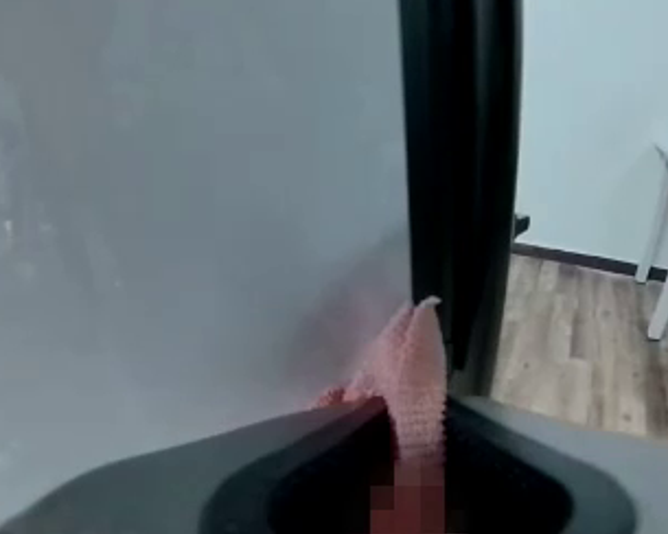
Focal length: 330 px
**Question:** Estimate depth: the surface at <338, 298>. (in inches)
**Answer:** 3.7 in

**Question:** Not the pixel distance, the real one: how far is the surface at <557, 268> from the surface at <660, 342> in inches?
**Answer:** 22.8 in

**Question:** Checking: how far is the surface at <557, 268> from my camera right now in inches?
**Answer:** 53.9 in

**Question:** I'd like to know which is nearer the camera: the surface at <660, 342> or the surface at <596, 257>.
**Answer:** the surface at <660, 342>

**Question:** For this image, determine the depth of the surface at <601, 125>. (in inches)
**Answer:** 41.3 in

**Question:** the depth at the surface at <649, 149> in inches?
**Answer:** 38.1 in

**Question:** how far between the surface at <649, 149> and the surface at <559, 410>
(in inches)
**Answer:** 45.3 in

